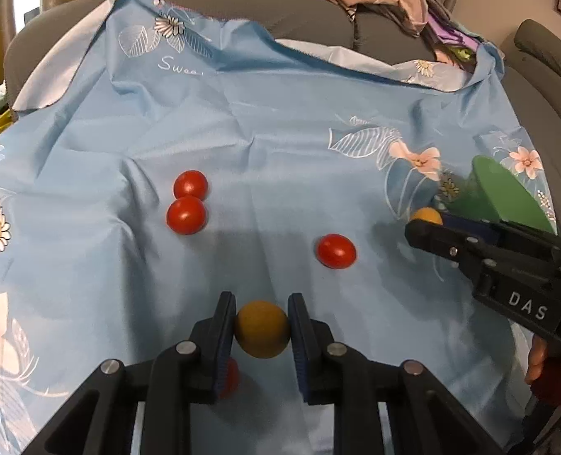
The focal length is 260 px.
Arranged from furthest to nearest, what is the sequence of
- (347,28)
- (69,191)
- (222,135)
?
(347,28), (222,135), (69,191)

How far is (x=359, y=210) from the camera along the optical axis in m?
0.232

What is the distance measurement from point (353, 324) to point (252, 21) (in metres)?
0.459

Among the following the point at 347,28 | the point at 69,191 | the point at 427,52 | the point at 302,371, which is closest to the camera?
the point at 302,371

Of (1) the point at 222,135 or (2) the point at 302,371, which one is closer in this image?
(2) the point at 302,371

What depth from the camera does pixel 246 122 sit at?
0.255 metres

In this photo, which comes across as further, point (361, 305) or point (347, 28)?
point (347, 28)

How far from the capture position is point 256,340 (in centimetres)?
9.6

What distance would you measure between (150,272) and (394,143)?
278mm

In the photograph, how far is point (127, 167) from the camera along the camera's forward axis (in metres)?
0.170

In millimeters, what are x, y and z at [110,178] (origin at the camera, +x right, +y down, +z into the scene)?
(-128, -39, 160)

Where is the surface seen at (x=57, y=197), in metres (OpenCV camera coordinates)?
(-0.183, -0.027, 0.148)

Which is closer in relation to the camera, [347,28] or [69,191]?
[69,191]

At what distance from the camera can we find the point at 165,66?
337 mm

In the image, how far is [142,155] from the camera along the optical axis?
186 millimetres

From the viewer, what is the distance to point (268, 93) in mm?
340

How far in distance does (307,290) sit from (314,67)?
18.14 inches

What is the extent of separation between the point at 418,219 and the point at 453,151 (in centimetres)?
37.3

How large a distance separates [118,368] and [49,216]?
16.5 cm

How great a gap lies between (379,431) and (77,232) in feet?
0.648

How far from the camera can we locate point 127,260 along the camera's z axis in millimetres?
133

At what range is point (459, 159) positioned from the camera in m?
0.375

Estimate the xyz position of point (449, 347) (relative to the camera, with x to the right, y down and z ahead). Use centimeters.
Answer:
(14.2, 9.6, 15.9)
